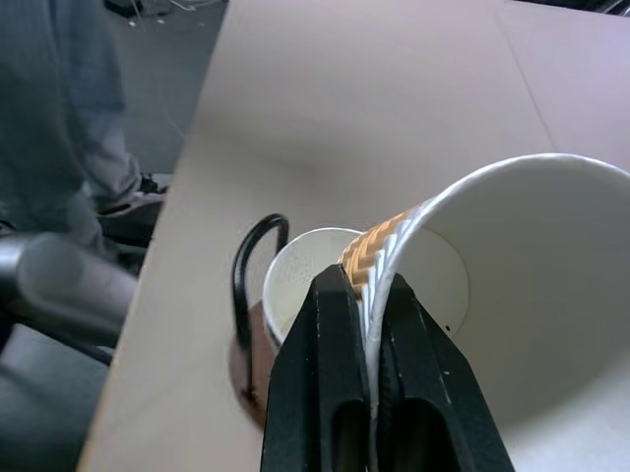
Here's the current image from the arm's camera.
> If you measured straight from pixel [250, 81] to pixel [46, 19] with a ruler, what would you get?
0.381 metres
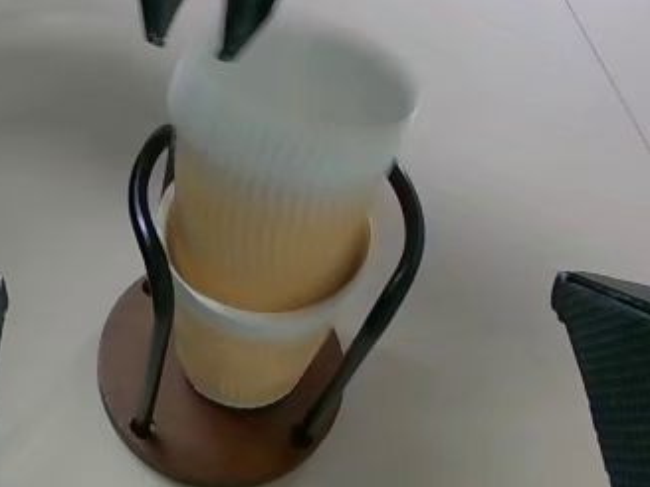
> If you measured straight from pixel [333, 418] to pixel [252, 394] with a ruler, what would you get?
0.040 metres
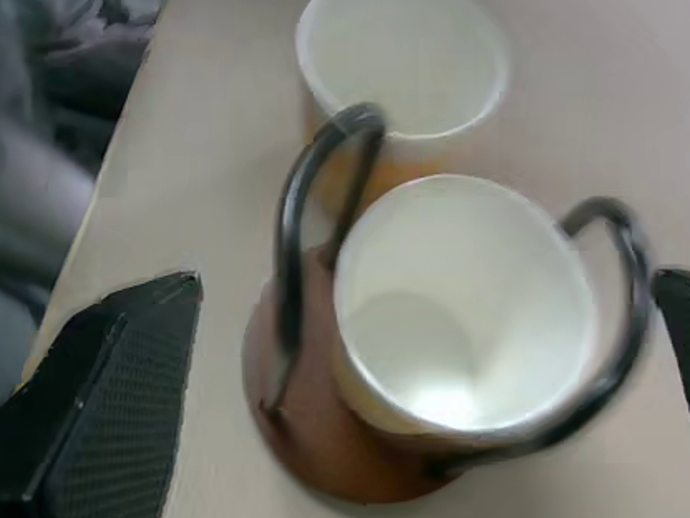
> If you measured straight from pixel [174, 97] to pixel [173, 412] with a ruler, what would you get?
0.235 metres
